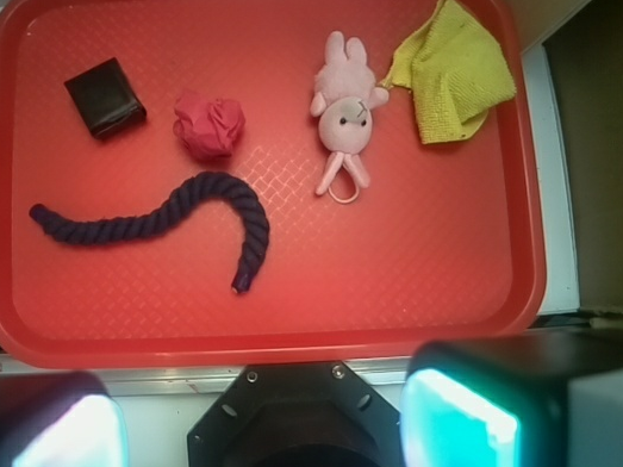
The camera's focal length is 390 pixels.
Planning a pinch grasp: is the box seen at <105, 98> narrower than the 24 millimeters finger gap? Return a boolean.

false

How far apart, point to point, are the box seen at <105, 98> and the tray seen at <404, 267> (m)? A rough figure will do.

Around 0.25 meters, point to point.

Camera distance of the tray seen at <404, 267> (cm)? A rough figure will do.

Roughly 29 centimeters.

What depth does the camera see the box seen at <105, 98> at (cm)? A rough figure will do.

The camera is 27 centimeters from the box seen at <105, 98>.

